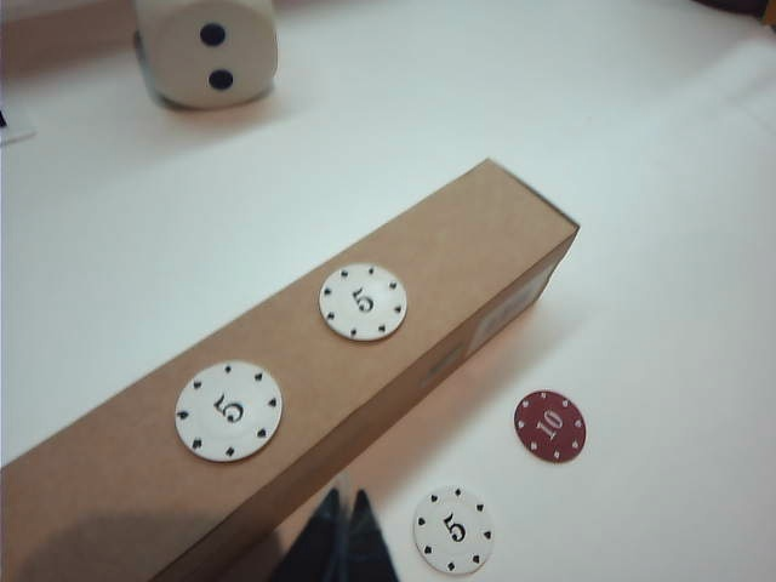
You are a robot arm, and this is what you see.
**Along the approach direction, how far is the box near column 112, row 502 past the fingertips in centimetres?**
6.4 cm.

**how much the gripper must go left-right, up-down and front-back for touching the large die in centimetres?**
11.1 cm left; 4.5 cm up; 31.3 cm forward.

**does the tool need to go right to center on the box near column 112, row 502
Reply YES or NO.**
NO.

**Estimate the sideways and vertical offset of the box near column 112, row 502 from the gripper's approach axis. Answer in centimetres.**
8.8 cm left; 7.4 cm down.

